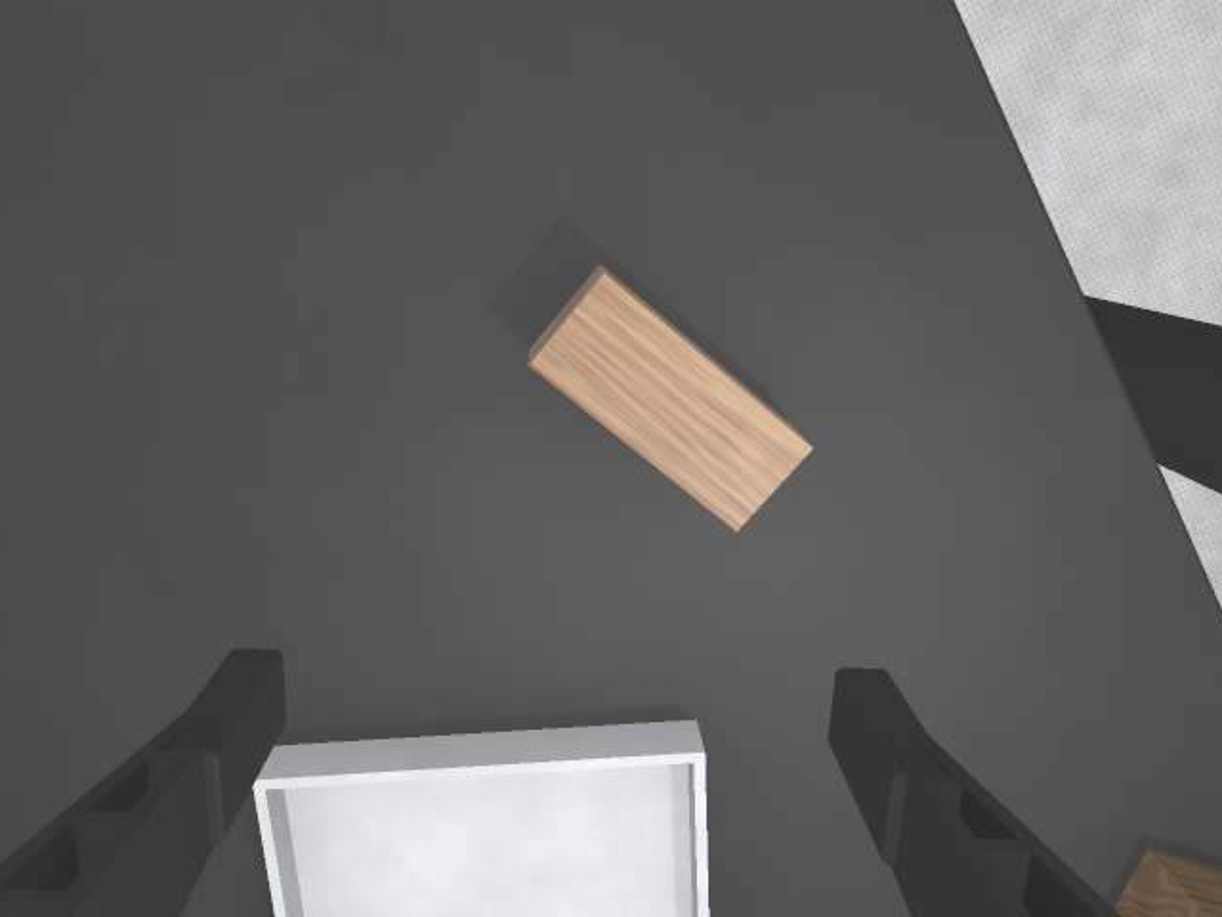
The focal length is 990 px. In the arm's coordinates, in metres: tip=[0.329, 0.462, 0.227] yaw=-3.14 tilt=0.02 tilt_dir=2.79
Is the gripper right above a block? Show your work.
Block: at (667, 400)
Spot straight below the gripper: (555, 404)
Gap right in the image ~ 0.034 m
Gap up in the image ~ 0.009 m
Image right, in the arm's axes = (cos(yaw), sin(yaw)) = (cos(-3.14), sin(-3.14)) = (-1.000, -0.002)
Image up, in the arm's axes = (-sin(yaw), cos(yaw)) = (0.002, -1.000)
Move = gap right * image right + gap up * image up = 0.034 * (-1.000, -0.002) + 0.009 * (0.002, -1.000) = (-0.034, -0.009) m
Goal = tip + move = (0.329, 0.462) + (-0.034, -0.009) = (0.295, 0.453) m
Distance to move = sqrt((-0.034)**2 + (-0.009)**2) = 0.035 m
Lined up (within 0.02 m)? 0.035 >= 0.02, so no
